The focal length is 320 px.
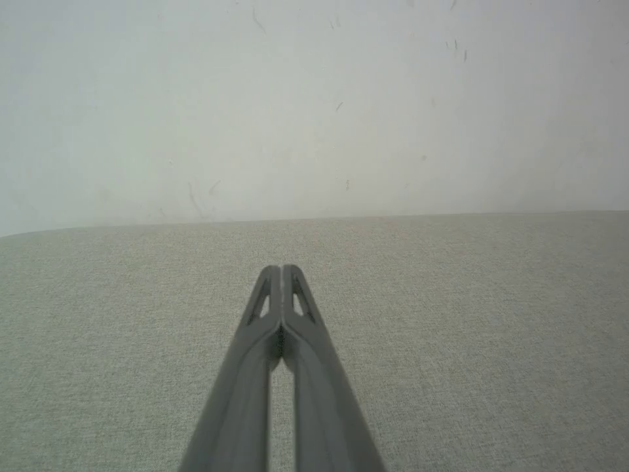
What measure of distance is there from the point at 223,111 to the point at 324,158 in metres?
0.180

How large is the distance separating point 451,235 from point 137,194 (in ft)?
1.625

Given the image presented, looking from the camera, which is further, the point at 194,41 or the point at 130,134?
the point at 130,134

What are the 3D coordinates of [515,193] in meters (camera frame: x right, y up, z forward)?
(0.386, 0.083, 0.645)

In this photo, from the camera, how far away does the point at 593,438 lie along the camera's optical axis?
7.84 inches

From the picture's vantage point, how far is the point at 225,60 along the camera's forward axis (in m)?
0.437

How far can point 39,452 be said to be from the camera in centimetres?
17.0

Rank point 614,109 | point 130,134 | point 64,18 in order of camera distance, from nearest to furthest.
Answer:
1. point 64,18
2. point 130,134
3. point 614,109

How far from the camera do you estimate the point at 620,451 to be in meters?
0.194

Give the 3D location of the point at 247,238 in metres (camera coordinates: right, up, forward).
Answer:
(-0.081, -0.003, 0.389)

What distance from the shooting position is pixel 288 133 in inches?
20.27

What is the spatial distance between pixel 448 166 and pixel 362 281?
1.230ft

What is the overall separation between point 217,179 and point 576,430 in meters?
0.518

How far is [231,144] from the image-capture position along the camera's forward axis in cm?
51.2

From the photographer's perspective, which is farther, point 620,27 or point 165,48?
point 620,27

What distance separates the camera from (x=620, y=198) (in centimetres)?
69.7

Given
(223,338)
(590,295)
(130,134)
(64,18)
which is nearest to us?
(223,338)

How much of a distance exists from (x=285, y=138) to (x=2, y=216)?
515mm

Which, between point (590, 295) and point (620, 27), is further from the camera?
point (620, 27)

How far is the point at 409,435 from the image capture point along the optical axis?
19.6cm

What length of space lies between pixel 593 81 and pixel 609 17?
3.75 inches

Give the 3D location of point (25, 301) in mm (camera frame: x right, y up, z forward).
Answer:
(-262, -60, 272)

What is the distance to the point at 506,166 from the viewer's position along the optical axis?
1.993 ft
